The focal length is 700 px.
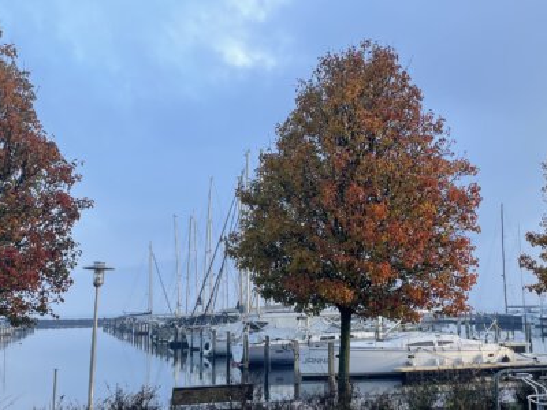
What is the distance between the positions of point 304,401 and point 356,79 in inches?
281

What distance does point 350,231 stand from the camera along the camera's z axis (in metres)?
14.5

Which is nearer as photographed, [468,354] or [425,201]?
[425,201]

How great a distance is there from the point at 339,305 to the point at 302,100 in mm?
4825

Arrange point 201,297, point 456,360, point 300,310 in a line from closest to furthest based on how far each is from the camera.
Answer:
point 300,310
point 456,360
point 201,297

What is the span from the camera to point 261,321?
52123 mm

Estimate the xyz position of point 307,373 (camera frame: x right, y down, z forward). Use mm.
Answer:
(1824, 9131, 37863)

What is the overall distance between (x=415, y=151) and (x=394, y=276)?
2.93m

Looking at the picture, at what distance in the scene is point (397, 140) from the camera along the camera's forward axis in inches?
612

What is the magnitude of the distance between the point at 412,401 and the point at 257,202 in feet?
19.1

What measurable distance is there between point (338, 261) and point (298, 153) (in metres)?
2.54

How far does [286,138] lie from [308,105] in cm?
92

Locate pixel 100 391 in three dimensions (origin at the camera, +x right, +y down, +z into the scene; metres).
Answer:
(-9.88, 10.69, 40.64)

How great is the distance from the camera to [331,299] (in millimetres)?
15091

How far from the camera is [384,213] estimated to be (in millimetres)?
14131

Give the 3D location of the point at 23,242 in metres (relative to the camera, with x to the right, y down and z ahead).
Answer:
(-4.92, 0.74, 14.10)

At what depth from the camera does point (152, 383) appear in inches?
1774

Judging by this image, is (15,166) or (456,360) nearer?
(15,166)

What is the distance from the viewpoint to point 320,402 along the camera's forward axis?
12.1 metres

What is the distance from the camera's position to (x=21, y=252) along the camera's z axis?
13892 mm

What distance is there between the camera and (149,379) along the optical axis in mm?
48684

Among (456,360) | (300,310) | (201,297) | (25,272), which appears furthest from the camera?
(201,297)
